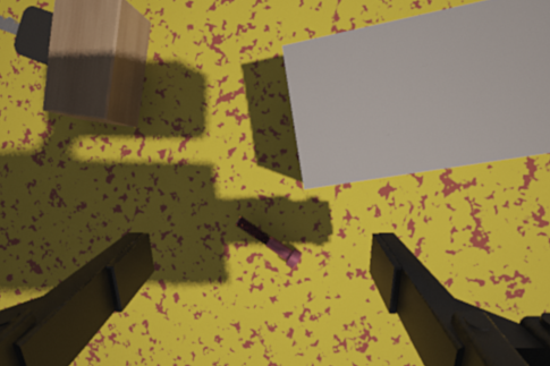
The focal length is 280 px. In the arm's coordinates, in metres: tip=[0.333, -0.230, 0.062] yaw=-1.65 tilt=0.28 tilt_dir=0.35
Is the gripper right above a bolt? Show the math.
Bolt: pixel (270, 243)
Going straight down, the gripper lands at: (277, 231)
Offset right in the image ≈ -0.003 m
Offset up in the image ≈ -0.004 m
Image right, in the arm's axes = (cos(yaw), sin(yaw)) = (cos(-1.65), sin(-1.65)) = (-0.079, -0.997)
Image up, in the arm's axes = (-sin(yaw), cos(yaw)) = (0.997, -0.079)
Move = offset right × image right + offset up × image up = -0.003 × (-0.079, -0.997) + (-0.004) × (0.997, -0.079) = (-0.004, 0.003) m
New position = tip + move = (0.333, -0.230) + (-0.004, 0.003) = (0.329, -0.227) m
Distance to move = √((-0.004)² + 0.003²) = 0.005 m
Lined up (within 0.02 m)? 0.005 < 0.02, so yes
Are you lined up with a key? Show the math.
Key: pixel (26, 31)
Going straight down, the gripper lands at: (277, 231)
Offset right in the image ≈ -0.136 m
Offset up in the image ≈ 0.107 m
Image right, in the arm's axes = (cos(yaw), sin(yaw)) = (cos(-1.65), sin(-1.65)) = (-0.079, -0.997)
Image up, in the arm's axes = (-sin(yaw), cos(yaw)) = (0.997, -0.079)
Move = offset right × image right + offset up × image up = -0.136 × (-0.079, -0.997) + 0.107 × (0.997, -0.079) = (0.117, 0.127) m
New position = tip + move = (0.333, -0.230) + (0.117, 0.127) = (0.450, -0.103) m
Distance to move = √(0.117² + 0.127²) = 0.173 m
Lined up (within 0.02 m)? 0.173 ≥ 0.02, so no
